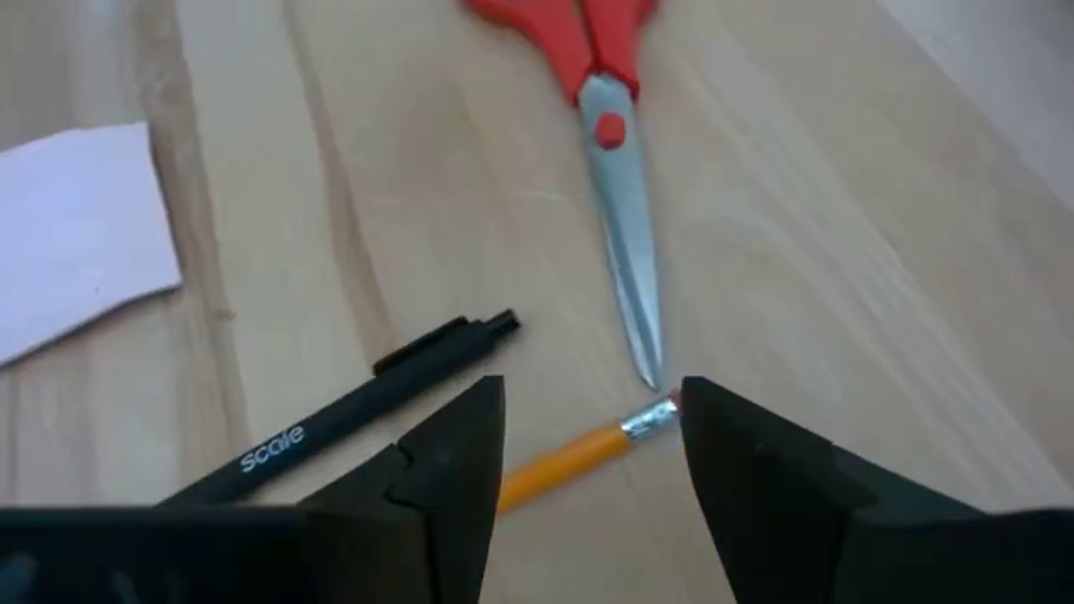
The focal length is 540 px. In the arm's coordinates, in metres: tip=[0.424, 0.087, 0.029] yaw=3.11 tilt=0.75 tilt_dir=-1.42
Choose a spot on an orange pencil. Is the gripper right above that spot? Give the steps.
Orange pencil: pixel (578, 457)
Spot straight below the gripper: (601, 422)
Offset right in the image ≈ -0.007 m
Offset up in the image ≈ -0.008 m
Image right, in the arm's axes = (cos(yaw), sin(yaw)) = (cos(3.11), sin(3.11)) = (-1.000, 0.032)
Image up, in the arm's axes = (-sin(yaw), cos(yaw)) = (-0.032, -1.000)
Move = offset right × image right + offset up × image up = -0.007 × (-1.000, 0.032) + (-0.008) × (-0.032, -1.000) = (0.007, 0.008) m
Goal = tip + move = (0.424, 0.087) + (0.007, 0.008) = (0.431, 0.095) m
Length of the move = √(0.007² + 0.008²) = 0.011 m
Lined up (within 0.02 m)? 0.011 < 0.02, so yes
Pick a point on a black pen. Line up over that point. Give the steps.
Black pen: pixel (344, 418)
Spot straight below the gripper: (601, 422)
Offset right in the image ≈ -0.068 m
Offset up in the image ≈ 0.002 m
Image right, in the arm's axes = (cos(yaw), sin(yaw)) = (cos(3.11), sin(3.11)) = (-1.000, 0.032)
Image up, in the arm's axes = (-sin(yaw), cos(yaw)) = (-0.032, -1.000)
Move = offset right × image right + offset up × image up = -0.068 × (-1.000, 0.032) + 0.002 × (-0.032, -1.000) = (0.068, -0.004) m
Goal = tip + move = (0.424, 0.087) + (0.068, -0.004) = (0.492, 0.083) m
Length of the move = √(0.068² + (-0.004)²) = 0.068 m
Lined up before moving (within 0.02 m)? 0.068 ≥ 0.02, so no
